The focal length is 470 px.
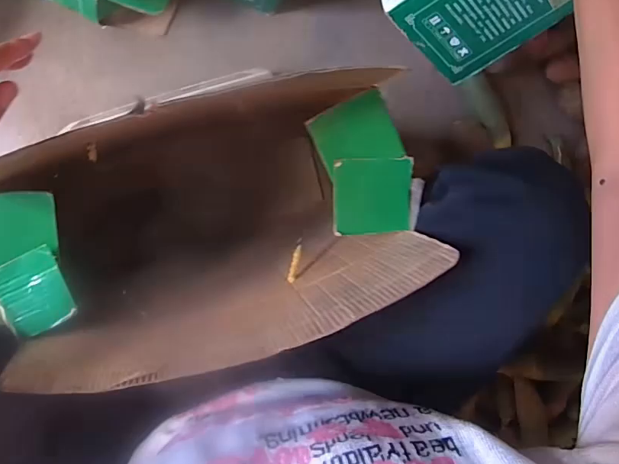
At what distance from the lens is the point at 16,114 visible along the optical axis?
62.4 centimetres

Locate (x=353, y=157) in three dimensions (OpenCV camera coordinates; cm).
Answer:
(3.7, -6.0, 38.1)

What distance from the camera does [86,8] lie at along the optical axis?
21.13 inches

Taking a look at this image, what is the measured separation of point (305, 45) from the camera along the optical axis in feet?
2.410

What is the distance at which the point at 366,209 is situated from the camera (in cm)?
38.9

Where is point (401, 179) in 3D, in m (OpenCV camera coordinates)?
(0.079, -0.044, 0.396)

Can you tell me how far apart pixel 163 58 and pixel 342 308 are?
0.542 meters

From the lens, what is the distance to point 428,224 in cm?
39.8

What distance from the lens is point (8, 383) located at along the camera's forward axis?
10.13 inches

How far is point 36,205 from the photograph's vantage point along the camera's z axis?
0.332 meters

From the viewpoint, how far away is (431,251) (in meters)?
0.345

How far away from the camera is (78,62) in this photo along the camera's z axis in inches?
24.73

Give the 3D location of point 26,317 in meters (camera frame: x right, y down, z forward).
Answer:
(-0.225, 0.078, 0.329)
